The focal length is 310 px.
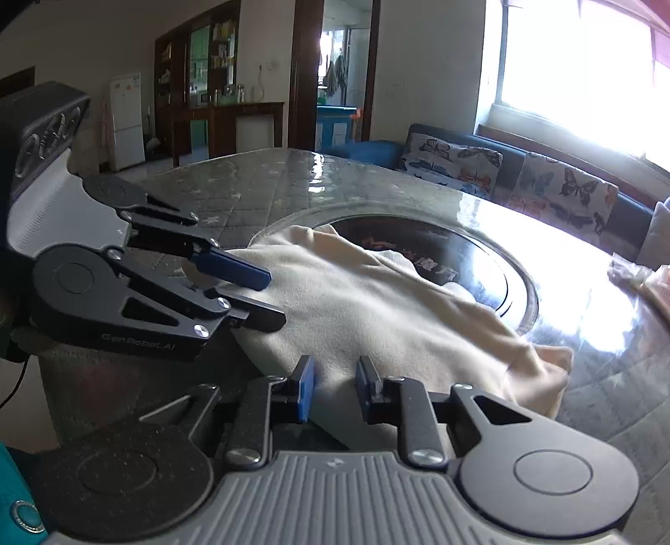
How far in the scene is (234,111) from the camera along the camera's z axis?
2.308 metres

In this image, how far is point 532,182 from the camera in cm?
141.9

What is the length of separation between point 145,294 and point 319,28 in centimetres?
310.0

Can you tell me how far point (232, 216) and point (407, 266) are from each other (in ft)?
0.801

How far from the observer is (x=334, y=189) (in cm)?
50.5

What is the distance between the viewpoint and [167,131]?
3617 millimetres

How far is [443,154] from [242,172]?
1469 millimetres

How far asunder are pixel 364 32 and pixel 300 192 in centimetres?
414.3

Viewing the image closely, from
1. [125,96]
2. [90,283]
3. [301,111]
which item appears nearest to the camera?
[90,283]

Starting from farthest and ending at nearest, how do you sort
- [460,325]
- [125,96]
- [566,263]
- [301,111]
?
[125,96] > [301,111] > [566,263] > [460,325]

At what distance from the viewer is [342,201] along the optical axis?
45.7 cm

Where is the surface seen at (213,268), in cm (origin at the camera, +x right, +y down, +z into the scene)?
(-7.7, -1.4, 18.7)

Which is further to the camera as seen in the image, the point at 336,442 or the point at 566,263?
the point at 566,263

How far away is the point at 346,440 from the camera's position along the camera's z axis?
13.7cm

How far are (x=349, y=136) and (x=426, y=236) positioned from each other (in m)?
3.703

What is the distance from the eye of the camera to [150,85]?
325.2 cm

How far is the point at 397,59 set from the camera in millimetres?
1724

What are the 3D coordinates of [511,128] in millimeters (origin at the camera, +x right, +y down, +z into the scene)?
(1383, -1268, 1909)

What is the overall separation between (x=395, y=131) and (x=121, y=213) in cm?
223.0

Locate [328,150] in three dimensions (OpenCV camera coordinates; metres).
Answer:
(-0.038, -0.741, 1.532)

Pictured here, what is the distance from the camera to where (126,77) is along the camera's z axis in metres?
2.700

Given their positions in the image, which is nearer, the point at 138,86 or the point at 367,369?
the point at 367,369
